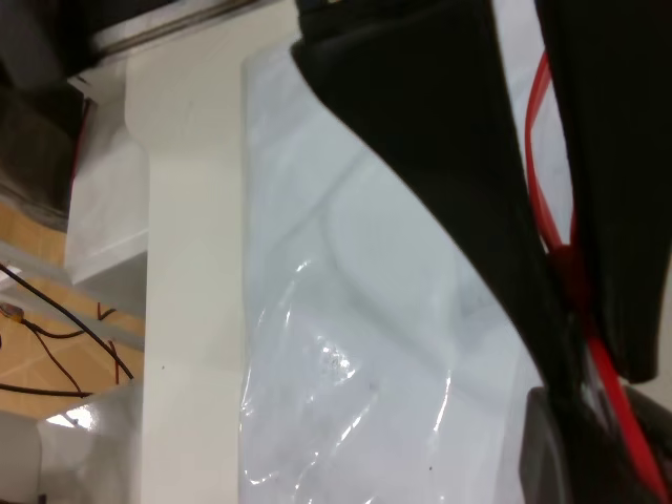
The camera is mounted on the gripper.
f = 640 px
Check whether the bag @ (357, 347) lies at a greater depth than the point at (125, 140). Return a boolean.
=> false
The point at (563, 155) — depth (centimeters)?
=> 25.1 cm
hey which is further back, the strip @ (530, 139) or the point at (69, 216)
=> the point at (69, 216)
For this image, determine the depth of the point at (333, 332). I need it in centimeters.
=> 28.1 cm
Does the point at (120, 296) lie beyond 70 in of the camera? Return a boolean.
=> false
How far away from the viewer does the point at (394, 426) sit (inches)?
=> 9.8 in
